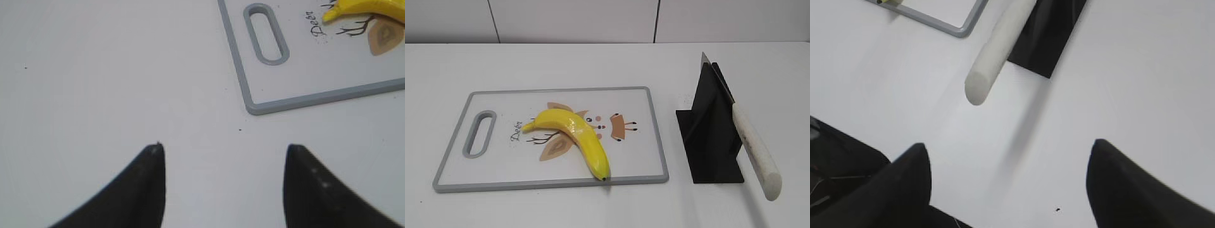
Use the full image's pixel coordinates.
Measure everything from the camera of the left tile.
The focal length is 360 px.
<question>Check whether the end effector's approach axis comes within 0.02 m of the cutting board at (238, 42). Answer yes or no.</question>
<answer>No</answer>
<question>How far apart are the jaw tips and the banana at (393, 9)? Roughly is fine.</question>
<answer>The separation between the fingertips and the banana at (393, 9) measures 0.40 m.</answer>
<question>camera to the cutting board at (238, 42) distance pls
Roughly is fine.</question>
<answer>The z-distance from the camera to the cutting board at (238, 42) is 0.45 m.</answer>
